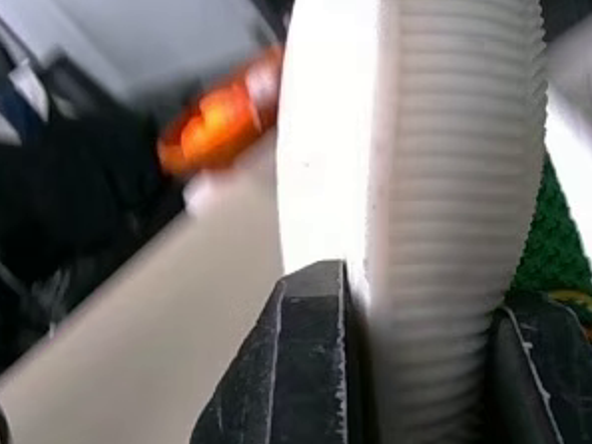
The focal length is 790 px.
Tell me how far it is between point (x=439, y=387) and point (x=433, y=140). Use m. Answer in JSON.
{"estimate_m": 0.025}
What's the camera's distance to point (x=451, y=395)? Use m. Answer in JSON.
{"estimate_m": 0.079}
Give me the range from the camera to point (x=361, y=349). Use m. Answer in JSON.
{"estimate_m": 0.079}
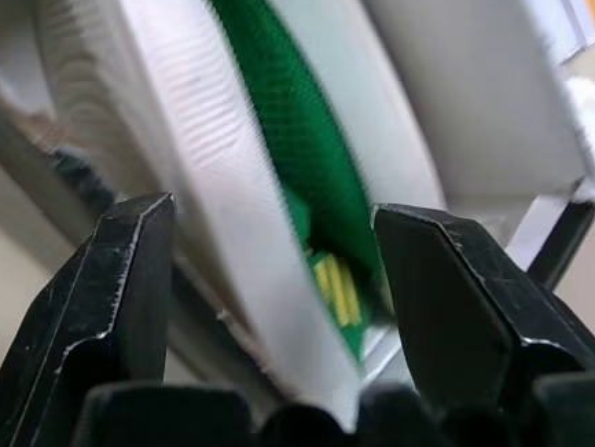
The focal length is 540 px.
Tell me how far it is between point (x=520, y=26) and point (x=491, y=318). Use m. Answer in JSON.
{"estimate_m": 0.094}
What's the camera's distance to point (x=282, y=21)? Use m. Answer in JSON.
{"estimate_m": 0.127}
Give me the range from the camera to point (x=520, y=26). Use m. Answer in JSON.
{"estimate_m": 0.136}
